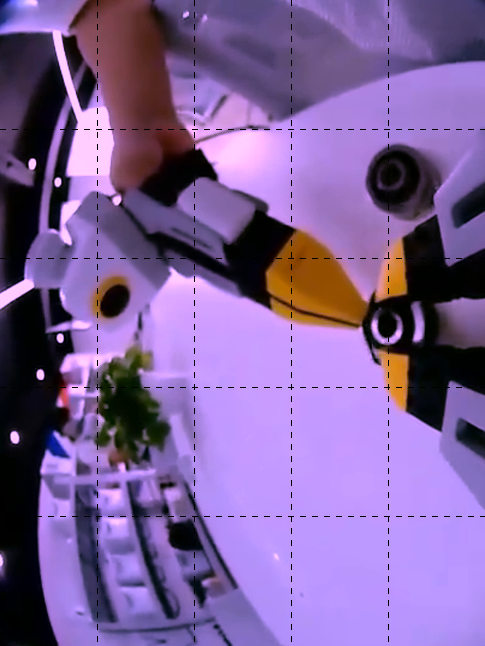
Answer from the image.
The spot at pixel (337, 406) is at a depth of 6.9 inches.
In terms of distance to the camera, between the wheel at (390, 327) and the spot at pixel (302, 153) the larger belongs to the spot at pixel (302, 153).
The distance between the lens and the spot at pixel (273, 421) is 10.3 inches.
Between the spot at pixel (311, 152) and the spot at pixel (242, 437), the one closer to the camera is the spot at pixel (311, 152).
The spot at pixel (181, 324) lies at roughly 28.1 inches from the camera.
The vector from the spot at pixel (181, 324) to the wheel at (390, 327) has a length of 25.5 inches.
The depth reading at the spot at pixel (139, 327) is 80.5 inches.
